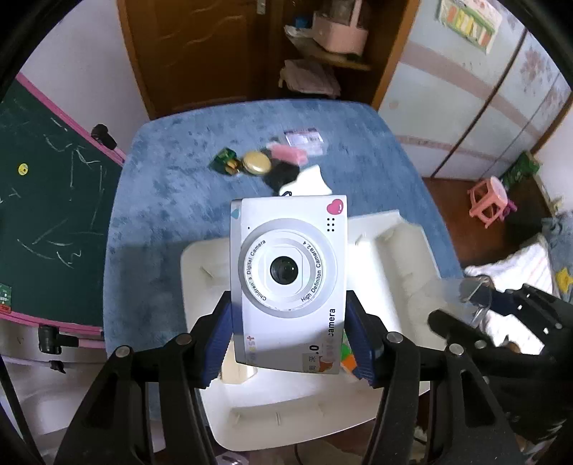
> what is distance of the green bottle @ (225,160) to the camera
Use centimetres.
34.8 cm
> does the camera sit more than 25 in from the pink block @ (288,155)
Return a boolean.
false
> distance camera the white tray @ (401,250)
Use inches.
12.1 in
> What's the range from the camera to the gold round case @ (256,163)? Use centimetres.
36.6 cm
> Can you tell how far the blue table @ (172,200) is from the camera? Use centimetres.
34.3 cm
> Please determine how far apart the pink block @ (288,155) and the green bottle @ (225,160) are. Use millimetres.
109 mm
